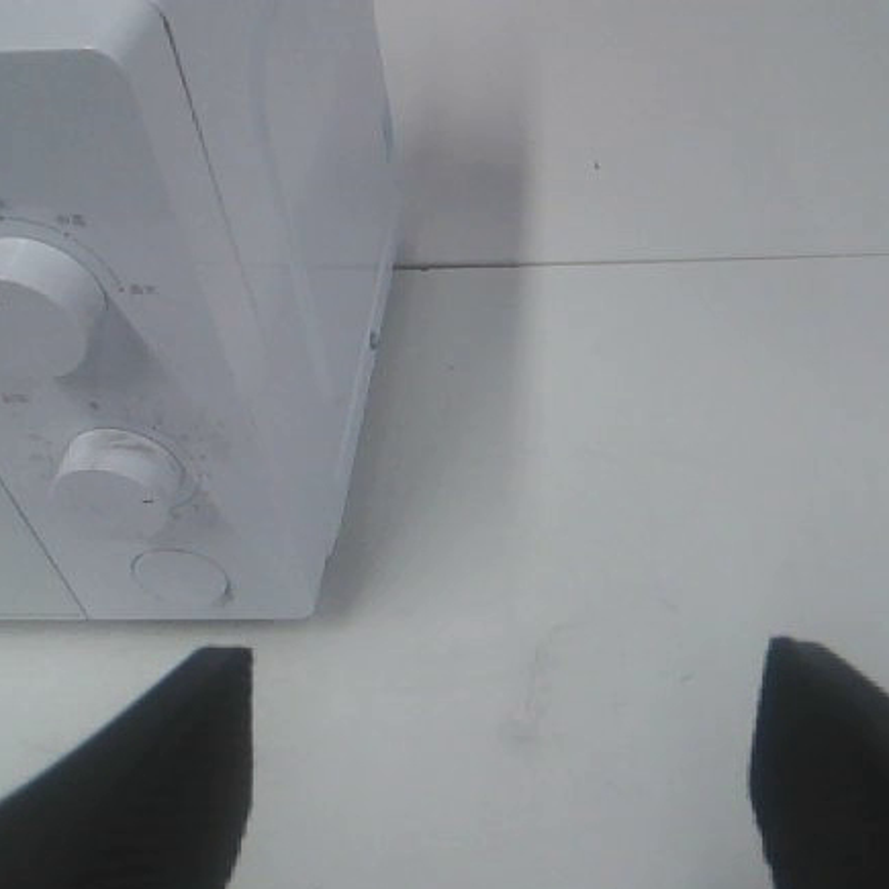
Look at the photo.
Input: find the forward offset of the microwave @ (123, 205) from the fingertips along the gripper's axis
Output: 0.174 m.
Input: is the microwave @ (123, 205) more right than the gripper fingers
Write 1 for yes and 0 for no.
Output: 0
